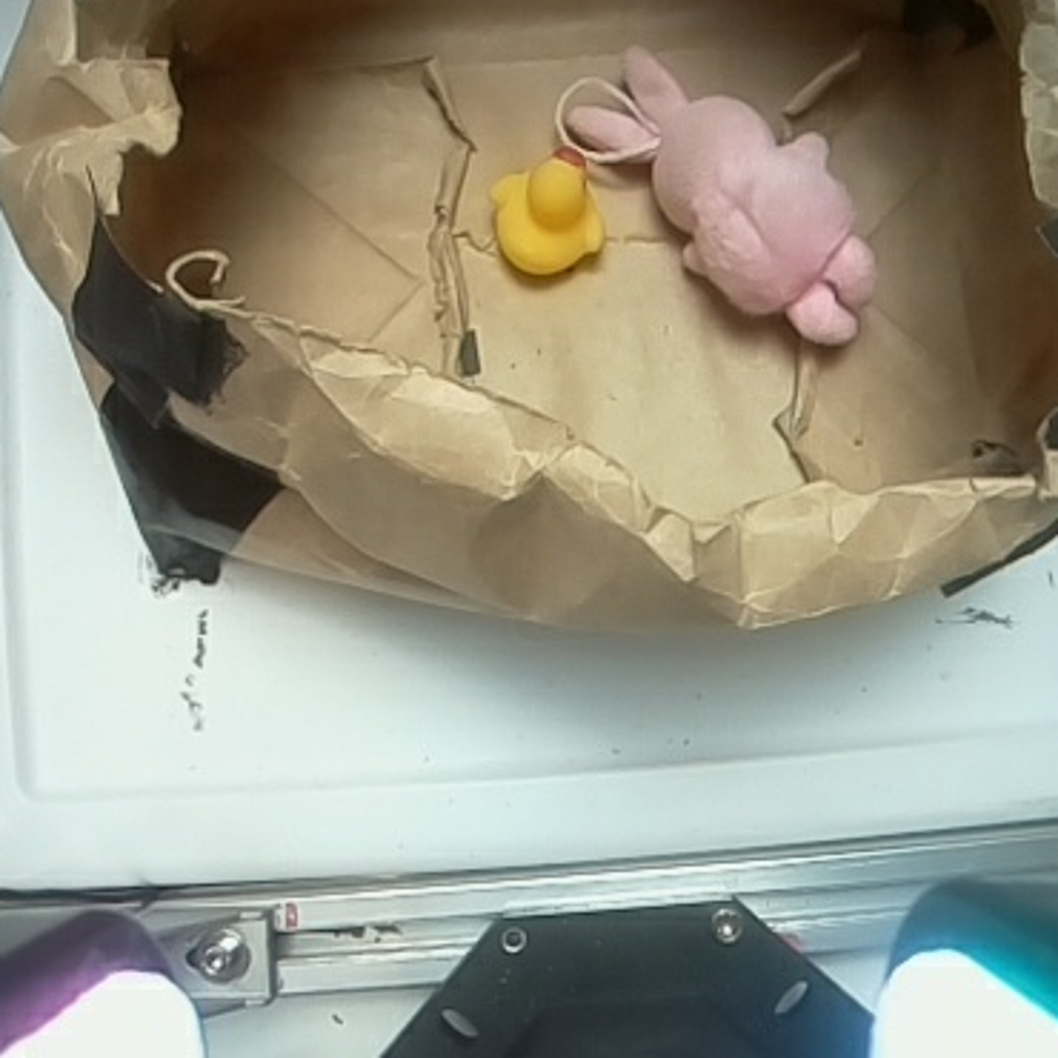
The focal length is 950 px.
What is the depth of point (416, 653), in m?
0.28
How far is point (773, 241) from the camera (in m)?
0.25
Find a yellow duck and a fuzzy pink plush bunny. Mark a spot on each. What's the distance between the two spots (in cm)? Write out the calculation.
Yellow duck: at (547, 224), depth ≈ 27.2 cm
Fuzzy pink plush bunny: at (764, 210), depth ≈ 25.1 cm
Offset across the image ≈ 5.8 cm
Depth offset = 27.2 − 25.1 = 2.1 cm
Distance = √(offset across the image² + depth offset²) = √(5.8² + 2.1²) = 6.2 cm
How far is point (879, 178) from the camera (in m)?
0.28
